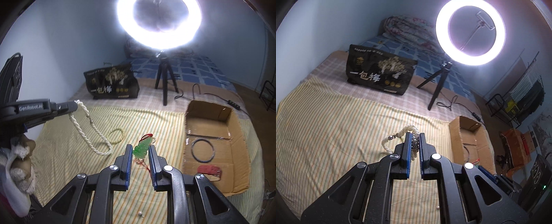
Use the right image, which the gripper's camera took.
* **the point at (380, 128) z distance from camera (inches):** 11
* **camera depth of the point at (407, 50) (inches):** 32
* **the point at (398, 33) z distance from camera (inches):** 33
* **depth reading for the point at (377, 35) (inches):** 34
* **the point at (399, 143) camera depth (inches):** 11
